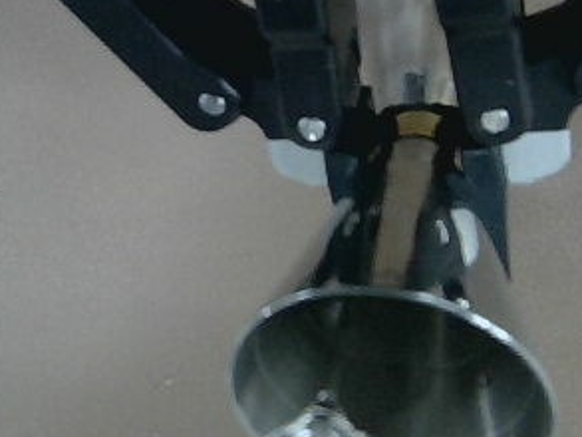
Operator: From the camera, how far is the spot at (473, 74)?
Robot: 151mm.
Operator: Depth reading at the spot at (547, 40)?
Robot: 154mm.
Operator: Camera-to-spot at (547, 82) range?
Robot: 154mm.
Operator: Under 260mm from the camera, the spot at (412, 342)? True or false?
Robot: True.
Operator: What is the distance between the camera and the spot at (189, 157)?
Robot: 368mm.
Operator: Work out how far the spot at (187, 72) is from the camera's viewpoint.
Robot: 162mm.
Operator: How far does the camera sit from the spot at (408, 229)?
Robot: 143mm.
